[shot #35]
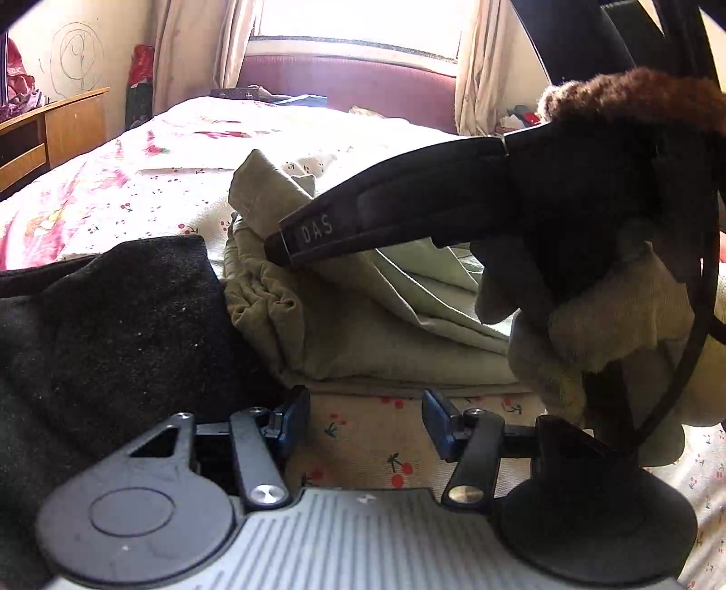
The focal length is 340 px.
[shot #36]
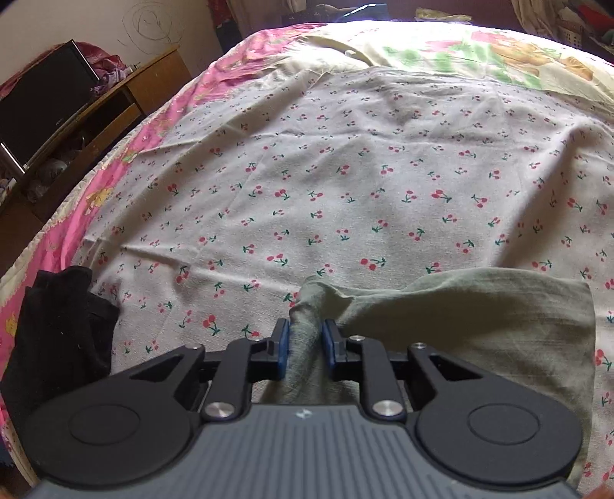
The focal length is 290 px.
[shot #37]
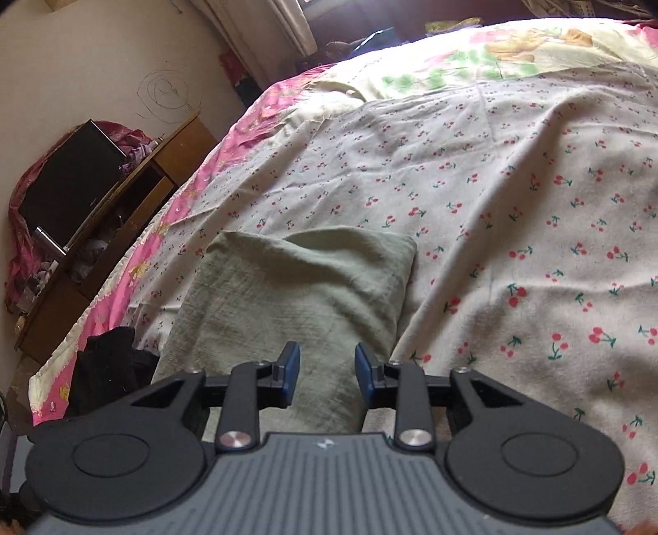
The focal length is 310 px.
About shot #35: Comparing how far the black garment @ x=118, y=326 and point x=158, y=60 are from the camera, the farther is point x=158, y=60.
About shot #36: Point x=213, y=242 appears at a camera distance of ten inches.
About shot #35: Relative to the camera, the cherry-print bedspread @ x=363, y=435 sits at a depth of six inches.
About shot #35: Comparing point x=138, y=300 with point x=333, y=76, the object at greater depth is point x=333, y=76.
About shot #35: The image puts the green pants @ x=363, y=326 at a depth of seven inches.
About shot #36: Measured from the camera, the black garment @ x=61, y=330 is eight inches away.
